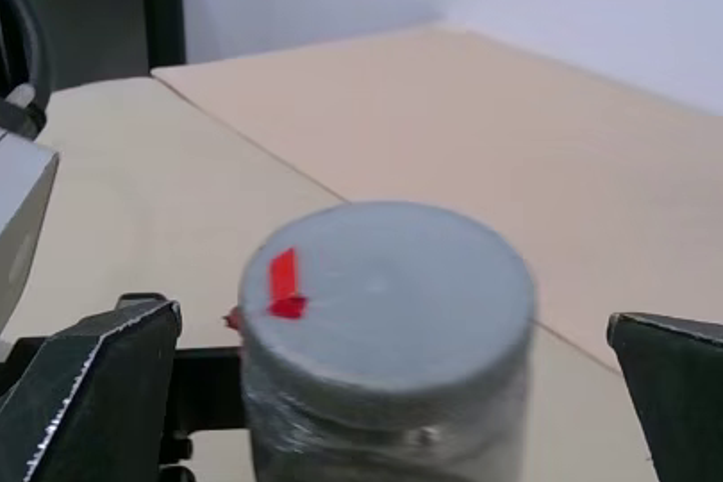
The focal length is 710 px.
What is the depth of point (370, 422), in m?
0.110
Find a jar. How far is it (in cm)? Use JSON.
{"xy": [409, 388], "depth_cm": 10.7}
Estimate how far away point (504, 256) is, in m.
0.126
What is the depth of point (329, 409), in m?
0.110
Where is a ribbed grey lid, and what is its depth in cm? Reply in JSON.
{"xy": [413, 329], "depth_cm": 11.5}
